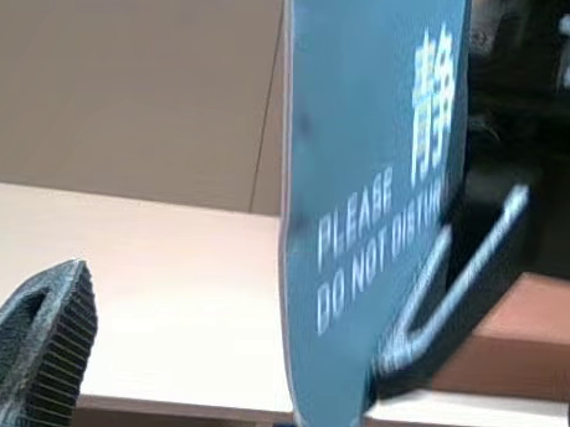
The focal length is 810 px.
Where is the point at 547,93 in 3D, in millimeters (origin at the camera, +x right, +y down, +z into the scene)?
(70, -32, 221)

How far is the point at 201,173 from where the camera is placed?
1.271 meters

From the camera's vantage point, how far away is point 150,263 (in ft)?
3.664

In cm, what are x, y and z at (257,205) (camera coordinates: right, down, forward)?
(-4.6, -1.0, 130.0)

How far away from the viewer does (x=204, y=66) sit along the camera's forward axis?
1.193m

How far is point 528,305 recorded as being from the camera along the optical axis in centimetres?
104.3

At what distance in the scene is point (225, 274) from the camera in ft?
3.716

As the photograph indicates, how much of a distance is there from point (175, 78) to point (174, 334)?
0.398 meters

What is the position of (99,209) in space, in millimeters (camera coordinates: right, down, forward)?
(-276, -4, 1217)

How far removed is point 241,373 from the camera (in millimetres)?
942

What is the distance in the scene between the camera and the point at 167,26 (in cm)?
115.8

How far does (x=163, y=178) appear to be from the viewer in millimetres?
1263

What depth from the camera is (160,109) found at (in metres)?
1.211
